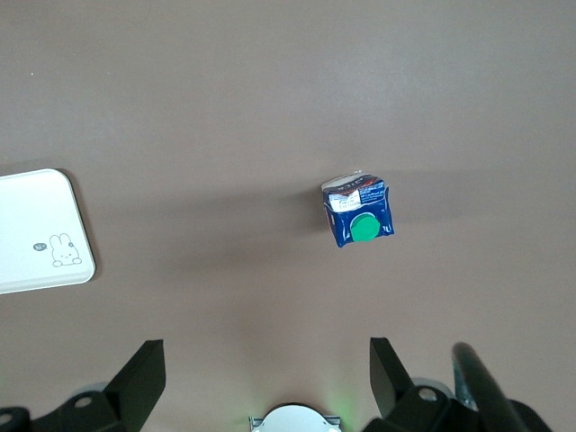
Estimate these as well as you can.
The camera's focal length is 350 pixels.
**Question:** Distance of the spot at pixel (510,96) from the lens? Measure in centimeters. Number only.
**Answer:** 54

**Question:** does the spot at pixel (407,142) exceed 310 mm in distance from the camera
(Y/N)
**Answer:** Y.

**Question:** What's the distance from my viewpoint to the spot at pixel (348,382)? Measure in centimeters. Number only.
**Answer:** 69

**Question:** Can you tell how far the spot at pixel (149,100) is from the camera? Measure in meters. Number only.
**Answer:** 0.58

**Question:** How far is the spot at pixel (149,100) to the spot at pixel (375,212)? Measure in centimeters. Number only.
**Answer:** 43

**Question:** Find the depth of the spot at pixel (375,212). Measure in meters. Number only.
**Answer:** 0.40

